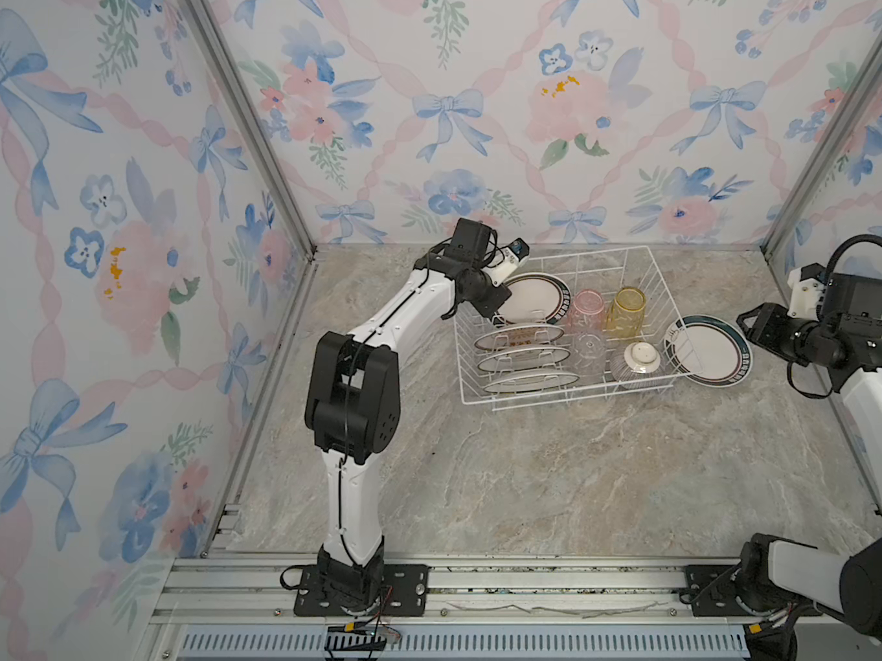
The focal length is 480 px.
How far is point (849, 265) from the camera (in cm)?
98.8
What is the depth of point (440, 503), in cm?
84.2
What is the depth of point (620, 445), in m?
0.909
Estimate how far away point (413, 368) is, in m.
1.012
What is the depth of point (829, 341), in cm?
57.4
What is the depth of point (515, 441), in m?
0.913
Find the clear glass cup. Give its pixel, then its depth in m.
(483, 434), 0.921 m
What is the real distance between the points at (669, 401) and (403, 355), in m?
0.601
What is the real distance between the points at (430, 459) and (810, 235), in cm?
97.5
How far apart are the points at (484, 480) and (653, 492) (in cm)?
30.0
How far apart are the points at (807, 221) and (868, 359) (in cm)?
70.7
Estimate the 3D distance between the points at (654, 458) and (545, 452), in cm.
20.0
